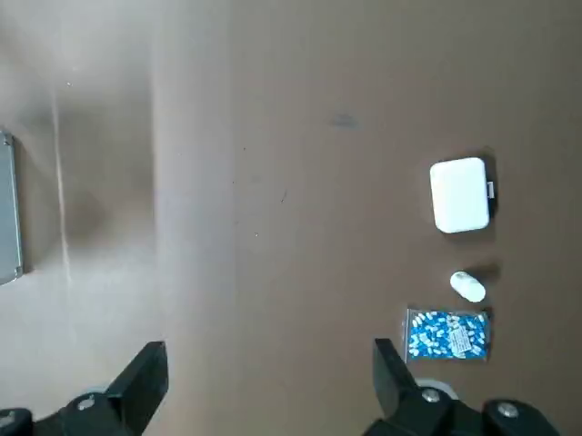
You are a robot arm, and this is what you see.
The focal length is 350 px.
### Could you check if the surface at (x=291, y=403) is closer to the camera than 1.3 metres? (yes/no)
yes

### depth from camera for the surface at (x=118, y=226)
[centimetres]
roughly 58.7 centimetres

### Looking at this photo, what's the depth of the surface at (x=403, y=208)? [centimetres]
roughly 56.0 centimetres

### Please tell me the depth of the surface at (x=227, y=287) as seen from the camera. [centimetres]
roughly 59.3 centimetres

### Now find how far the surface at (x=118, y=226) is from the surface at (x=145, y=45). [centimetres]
roughly 29.2 centimetres

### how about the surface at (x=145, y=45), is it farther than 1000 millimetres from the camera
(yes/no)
no

